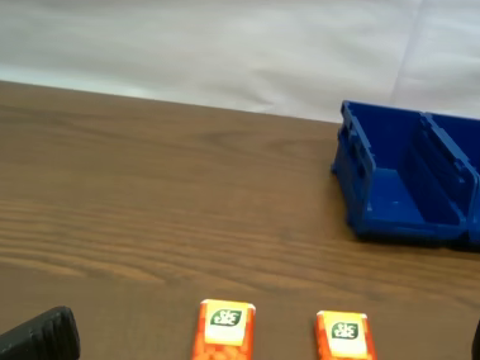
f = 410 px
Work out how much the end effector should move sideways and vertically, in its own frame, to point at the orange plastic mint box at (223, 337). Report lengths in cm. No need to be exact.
Left 4 cm / down 14 cm
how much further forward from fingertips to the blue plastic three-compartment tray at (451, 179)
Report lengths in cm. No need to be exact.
29 cm
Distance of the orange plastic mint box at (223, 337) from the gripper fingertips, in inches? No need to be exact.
7 in
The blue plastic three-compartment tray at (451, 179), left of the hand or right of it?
Right
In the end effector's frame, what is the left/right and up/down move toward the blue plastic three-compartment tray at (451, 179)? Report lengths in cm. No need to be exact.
Right 16 cm / down 10 cm
